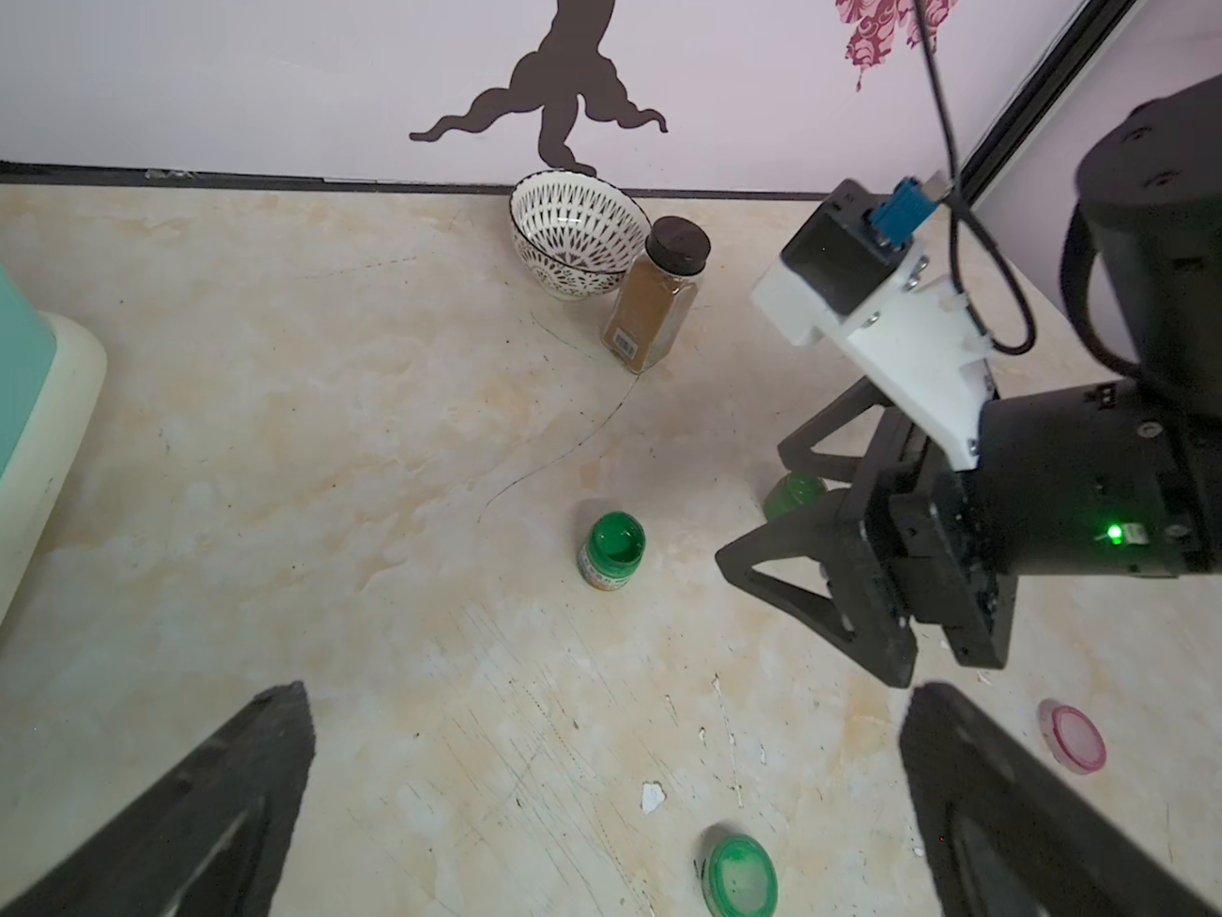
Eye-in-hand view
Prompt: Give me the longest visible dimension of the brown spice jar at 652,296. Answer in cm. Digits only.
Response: 10.8

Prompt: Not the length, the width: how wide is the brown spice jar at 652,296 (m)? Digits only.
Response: 0.047

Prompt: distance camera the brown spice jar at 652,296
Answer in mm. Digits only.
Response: 427

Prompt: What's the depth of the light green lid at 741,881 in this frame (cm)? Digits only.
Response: 28.5

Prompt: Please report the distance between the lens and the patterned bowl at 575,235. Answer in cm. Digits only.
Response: 52.4

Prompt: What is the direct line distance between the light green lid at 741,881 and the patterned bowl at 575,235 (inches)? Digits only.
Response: 16.1

